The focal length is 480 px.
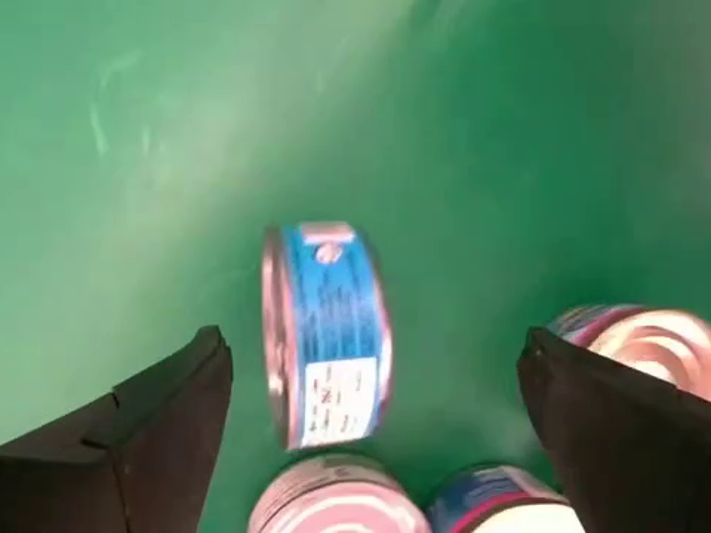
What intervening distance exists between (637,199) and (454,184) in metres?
0.107

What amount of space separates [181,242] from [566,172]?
7.81 inches

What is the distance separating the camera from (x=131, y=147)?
207 millimetres

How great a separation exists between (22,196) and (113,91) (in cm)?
6.0

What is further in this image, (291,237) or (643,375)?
(291,237)

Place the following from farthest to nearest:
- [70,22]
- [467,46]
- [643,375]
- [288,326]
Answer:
[467,46], [70,22], [288,326], [643,375]

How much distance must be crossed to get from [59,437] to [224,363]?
0.039 meters

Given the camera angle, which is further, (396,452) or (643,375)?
(396,452)

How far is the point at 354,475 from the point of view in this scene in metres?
0.215

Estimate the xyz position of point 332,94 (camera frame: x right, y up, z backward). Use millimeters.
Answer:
(-11, 81, -226)

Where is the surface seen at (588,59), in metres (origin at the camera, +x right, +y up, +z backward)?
(0.120, 0.107, -0.253)

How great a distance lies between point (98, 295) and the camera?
0.688 ft

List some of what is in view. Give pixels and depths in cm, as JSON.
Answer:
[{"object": "blue tin", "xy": [326, 333], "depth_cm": 14.6}]

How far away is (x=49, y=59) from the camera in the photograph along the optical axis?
0.645ft

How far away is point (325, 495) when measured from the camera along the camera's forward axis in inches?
7.98

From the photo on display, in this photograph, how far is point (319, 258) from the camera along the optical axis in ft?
0.505

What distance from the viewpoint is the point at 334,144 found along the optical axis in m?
0.228

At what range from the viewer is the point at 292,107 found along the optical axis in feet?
0.729
